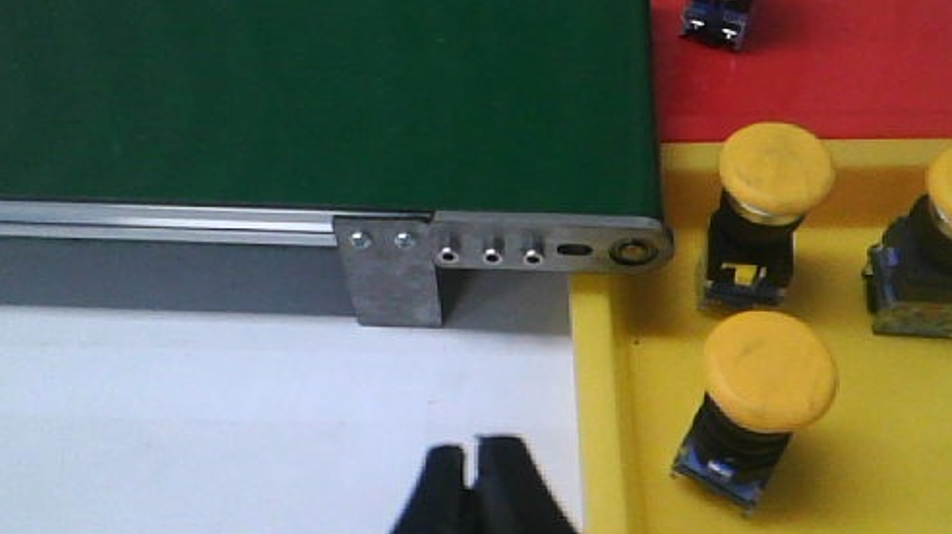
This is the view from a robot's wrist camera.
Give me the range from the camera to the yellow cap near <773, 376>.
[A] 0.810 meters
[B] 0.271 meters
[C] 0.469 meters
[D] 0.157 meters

B

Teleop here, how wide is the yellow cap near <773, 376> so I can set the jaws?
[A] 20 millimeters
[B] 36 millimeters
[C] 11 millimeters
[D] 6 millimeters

B

